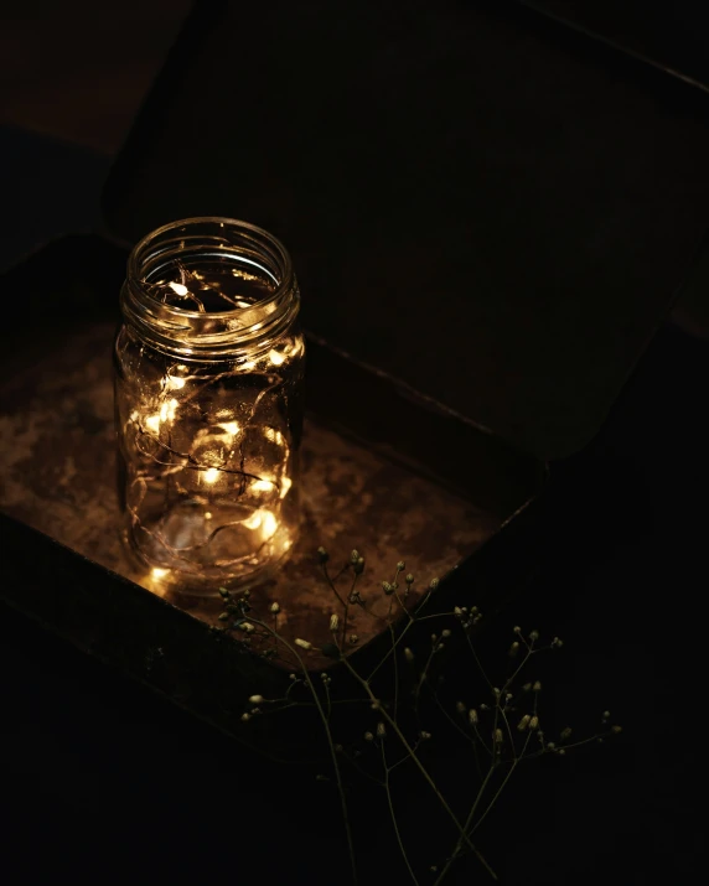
[request] How far is the glass mason jar located at column 211, row 404 from where the picture was taken, in millimeters?
[reply] 922
[request] Estimate how far from the lens the jar rim located at column 211, row 322 is. (in millimeters)
[reply] 879
[request] So how long's the glass mason jar located at column 211, row 404, in millimeters?
[reply] 158
